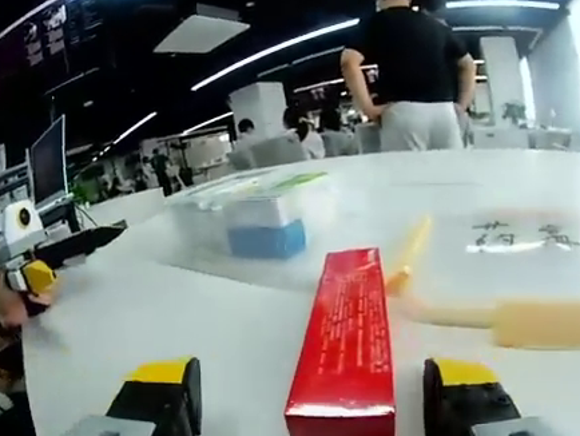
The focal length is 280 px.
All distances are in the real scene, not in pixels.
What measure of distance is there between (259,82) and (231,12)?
199.3 centimetres

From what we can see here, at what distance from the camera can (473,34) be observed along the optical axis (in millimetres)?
3143

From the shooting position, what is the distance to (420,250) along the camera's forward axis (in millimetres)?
200

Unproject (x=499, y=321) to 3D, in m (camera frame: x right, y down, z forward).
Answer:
(0.115, 0.056, 0.117)

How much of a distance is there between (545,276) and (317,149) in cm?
208.7

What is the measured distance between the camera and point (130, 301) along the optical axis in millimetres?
249

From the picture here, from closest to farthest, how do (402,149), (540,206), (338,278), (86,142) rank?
1. (338,278)
2. (540,206)
3. (402,149)
4. (86,142)

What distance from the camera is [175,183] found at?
4.209 m

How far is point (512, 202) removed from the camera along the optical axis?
0.286 metres

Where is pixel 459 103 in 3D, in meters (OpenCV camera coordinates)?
(0.892, -0.636, 1.238)

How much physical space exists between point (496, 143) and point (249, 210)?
126.05 inches

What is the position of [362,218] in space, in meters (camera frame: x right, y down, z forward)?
(0.091, 0.000, 0.344)

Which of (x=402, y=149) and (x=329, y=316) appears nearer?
(x=329, y=316)

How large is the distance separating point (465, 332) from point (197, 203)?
30.2cm

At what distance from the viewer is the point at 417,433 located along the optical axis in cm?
8.0

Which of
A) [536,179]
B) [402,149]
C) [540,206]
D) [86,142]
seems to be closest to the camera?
[540,206]

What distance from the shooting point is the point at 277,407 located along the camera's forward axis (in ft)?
0.369

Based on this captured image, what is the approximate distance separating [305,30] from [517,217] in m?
4.437

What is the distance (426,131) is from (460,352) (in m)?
1.337

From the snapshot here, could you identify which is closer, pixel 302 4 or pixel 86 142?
pixel 302 4

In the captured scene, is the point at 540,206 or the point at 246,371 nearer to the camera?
the point at 246,371

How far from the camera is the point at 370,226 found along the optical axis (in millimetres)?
311

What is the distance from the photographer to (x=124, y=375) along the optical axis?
0.145 meters
